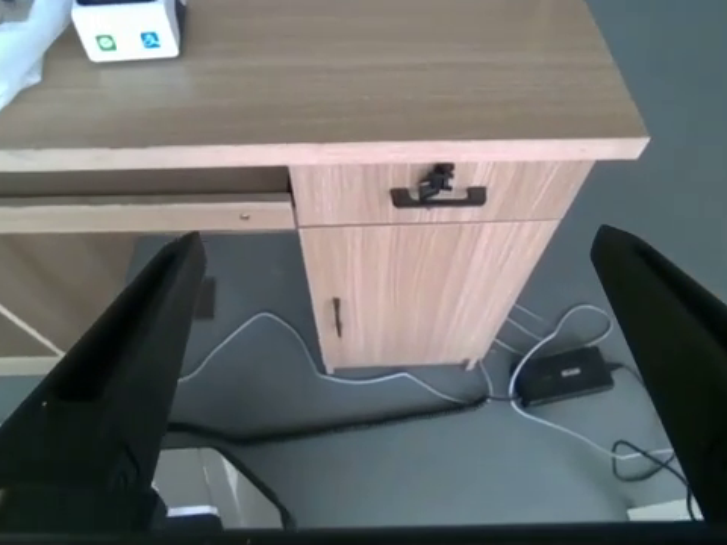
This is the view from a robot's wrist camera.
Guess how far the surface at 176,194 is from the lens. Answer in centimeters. 56.1 cm
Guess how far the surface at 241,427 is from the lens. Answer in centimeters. 106.0 cm
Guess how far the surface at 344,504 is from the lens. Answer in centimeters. 98.9 cm
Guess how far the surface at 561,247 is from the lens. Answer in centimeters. 132.4 cm
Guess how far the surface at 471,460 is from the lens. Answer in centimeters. 103.9 cm
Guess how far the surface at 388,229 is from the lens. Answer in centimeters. 58.9 cm
